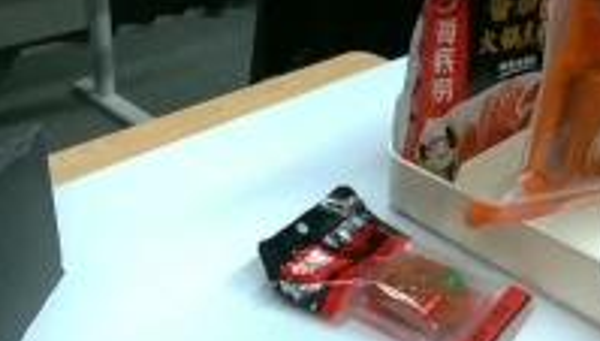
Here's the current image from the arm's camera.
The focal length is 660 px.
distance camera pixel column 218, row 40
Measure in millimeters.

From the viewpoint of this photo, pixel column 218, row 40 is 2626 mm away.

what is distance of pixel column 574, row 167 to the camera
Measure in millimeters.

Relative to the camera, pixel column 574, row 167 sits at a depth of 319 mm.

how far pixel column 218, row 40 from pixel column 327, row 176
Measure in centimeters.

As the crow flies, pixel column 218, row 40 to pixel column 327, row 176 is 217.2 cm.

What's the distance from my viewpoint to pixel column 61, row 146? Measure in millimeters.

Pixel column 61, row 146 has a depth from the camera of 1837 mm.

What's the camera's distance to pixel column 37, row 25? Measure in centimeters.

The z-distance from the camera to pixel column 37, row 25 is 184.9 cm.

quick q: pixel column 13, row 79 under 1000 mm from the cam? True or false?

false

